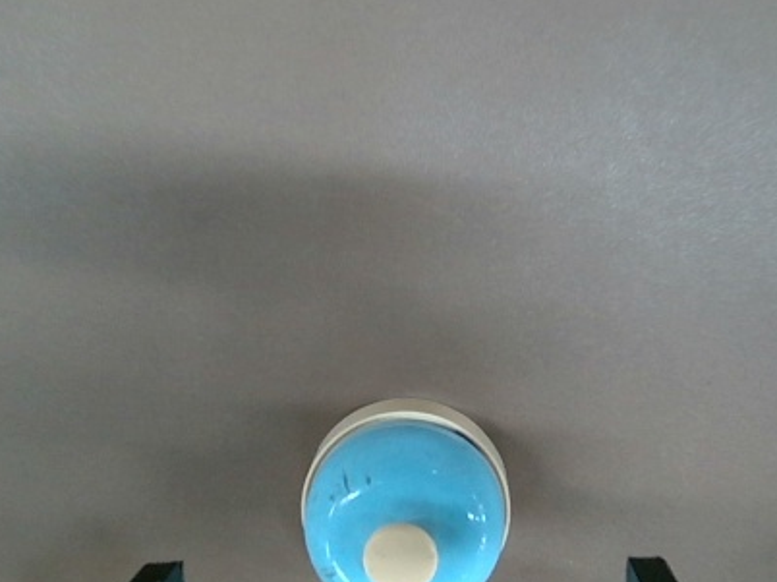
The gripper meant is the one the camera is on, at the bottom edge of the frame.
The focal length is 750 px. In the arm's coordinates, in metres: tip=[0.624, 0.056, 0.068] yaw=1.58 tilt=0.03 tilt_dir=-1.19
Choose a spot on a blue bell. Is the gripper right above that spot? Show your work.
Blue bell: pixel (406, 511)
Spot straight below the gripper: (418, 501)
Error right in the image ≈ -0.003 m
Error up in the image ≈ -0.003 m
Image right, in the arm's axes = (cos(yaw), sin(yaw)) = (cos(1.58), sin(1.58)) = (-0.009, 1.000)
Image up, in the arm's axes = (-sin(yaw), cos(yaw)) = (-1.000, -0.009)
Move = error right × image right + error up × image up = -0.003 × (-0.009, 1.000) + (-0.003) × (-1.000, -0.009) = (0.003, -0.003) m
Goal = tip + move = (0.624, 0.056) + (0.003, -0.003) = (0.627, 0.053) m
Distance to move = √(0.003² + (-0.003)²) = 0.004 m
Lined up (within 0.02 m)? 0.004 < 0.02, so yes
